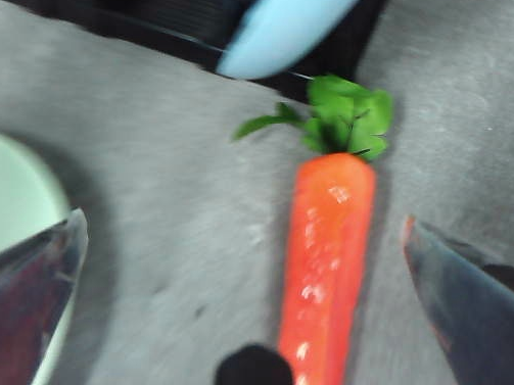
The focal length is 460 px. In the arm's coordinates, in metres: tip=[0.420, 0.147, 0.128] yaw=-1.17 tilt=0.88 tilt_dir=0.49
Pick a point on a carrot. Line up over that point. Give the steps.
Carrot: at (335, 183)
Where the gripper would land: (268, 295)
Offset right in the picture ≈ 0.033 m
Offset up in the picture ≈ 0.039 m
Picture right, in the arm's axes = (cos(yaw), sin(yaw)) = (cos(-1.17), sin(-1.17)) = (0.390, -0.921)
Picture up, in the arm's axes = (-sin(yaw), cos(yaw)) = (0.921, 0.390)
Move = offset right * picture right + offset up * picture up = 0.033 * (0.390, -0.921) + 0.039 * (0.921, 0.390) = (0.049, -0.015) m
Target = tip + move = (0.420, 0.147) + (0.049, -0.015) = (0.469, 0.132) m
Distance to move = sqrt(0.049^2 + (-0.015)^2) = 0.051 m
Lined up to begin with (within 0.02 m)? 0.051 >= 0.02, so no
